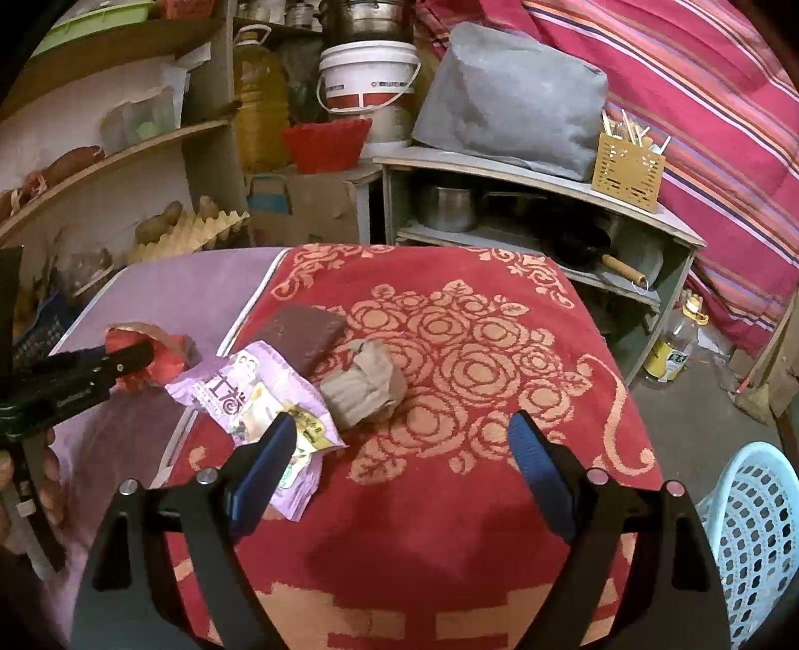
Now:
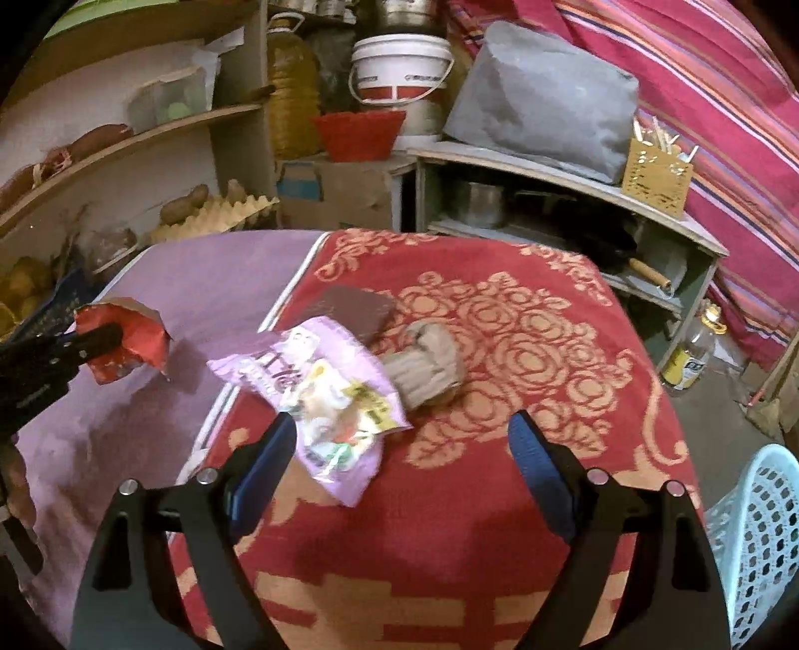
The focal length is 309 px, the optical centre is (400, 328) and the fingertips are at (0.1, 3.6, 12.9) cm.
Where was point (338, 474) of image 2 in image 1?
[280, 491]
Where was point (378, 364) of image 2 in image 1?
[310, 386]
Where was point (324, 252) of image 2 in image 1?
[282, 270]
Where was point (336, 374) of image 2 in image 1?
[271, 397]
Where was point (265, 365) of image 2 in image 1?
[212, 389]
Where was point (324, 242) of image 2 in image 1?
[283, 259]
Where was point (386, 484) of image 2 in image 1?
[328, 499]
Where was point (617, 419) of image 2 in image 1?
[573, 429]
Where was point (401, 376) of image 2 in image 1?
[339, 396]
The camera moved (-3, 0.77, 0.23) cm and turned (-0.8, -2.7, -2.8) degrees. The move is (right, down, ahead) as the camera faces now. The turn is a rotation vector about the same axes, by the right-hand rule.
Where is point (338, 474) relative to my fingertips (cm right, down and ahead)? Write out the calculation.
Match in image 1: (280, 491)
Lens distortion: too large to triangulate
Depth: about 14.0 cm
Right of the camera: about -3.1 cm
Down from the camera: about 7.3 cm
From the fingertips = (right, down, depth) - fingertips = (-3.1, 7.3, 14.0) - (0.1, 3.6, 12.9) = (-3.2, 3.7, 1.1) cm
Between the fingers? no
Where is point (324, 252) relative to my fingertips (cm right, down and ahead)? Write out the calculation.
Match in image 1: (282, 270)
Lens distortion: too large to triangulate
Depth: about 32.7 cm
Right of the camera: about -8.5 cm
Down from the camera: about -8.3 cm
From the fingertips = (right, down, depth) - fingertips = (-8.5, -8.3, 32.7) - (0.1, 3.6, 12.9) = (-8.6, -11.9, 19.8) cm
Between the fingers? no
